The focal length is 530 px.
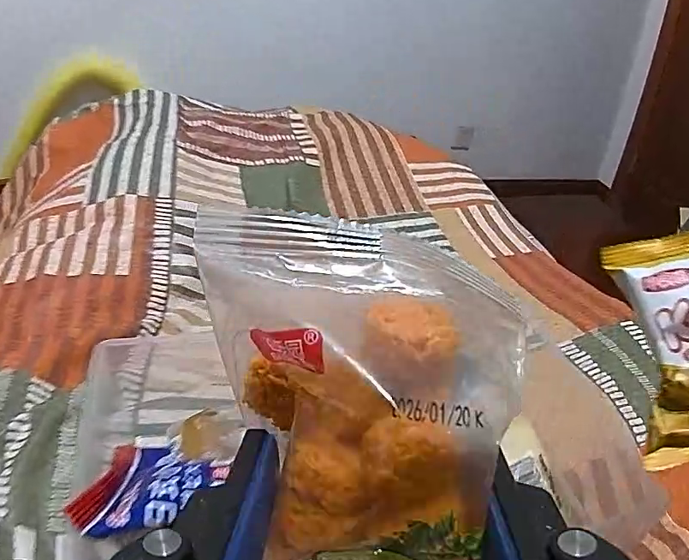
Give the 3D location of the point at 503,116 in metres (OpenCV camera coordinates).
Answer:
(0.602, -0.632, 1.888)

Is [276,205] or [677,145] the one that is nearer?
[276,205]

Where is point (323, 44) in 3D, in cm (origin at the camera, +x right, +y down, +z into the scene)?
(-7.1, -71.4, 148.7)

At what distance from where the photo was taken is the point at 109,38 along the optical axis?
1233 millimetres

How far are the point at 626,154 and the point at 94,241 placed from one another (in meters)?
2.247

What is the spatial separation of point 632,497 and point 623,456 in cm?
2.9

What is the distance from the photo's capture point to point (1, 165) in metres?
1.282

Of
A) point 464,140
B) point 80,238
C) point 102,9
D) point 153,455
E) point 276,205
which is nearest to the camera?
point 153,455

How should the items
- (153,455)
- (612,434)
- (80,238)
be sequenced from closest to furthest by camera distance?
(153,455)
(612,434)
(80,238)

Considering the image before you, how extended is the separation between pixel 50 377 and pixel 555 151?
2.171 m

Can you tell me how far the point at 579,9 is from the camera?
1.686 metres

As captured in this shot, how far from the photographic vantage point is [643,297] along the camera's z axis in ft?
0.461

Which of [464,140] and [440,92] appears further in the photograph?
[464,140]

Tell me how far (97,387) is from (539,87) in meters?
2.009

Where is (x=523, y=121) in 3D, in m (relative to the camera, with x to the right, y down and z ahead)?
(0.697, -0.635, 1.930)

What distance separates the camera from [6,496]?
0.227 metres

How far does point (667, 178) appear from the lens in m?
1.862

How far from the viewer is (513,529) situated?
0.077 m

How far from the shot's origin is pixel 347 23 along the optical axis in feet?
4.811

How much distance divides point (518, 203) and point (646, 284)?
2.061 metres

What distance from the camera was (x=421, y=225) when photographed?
622 mm

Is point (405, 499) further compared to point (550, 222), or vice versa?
point (550, 222)

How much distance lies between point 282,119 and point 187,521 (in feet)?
2.459
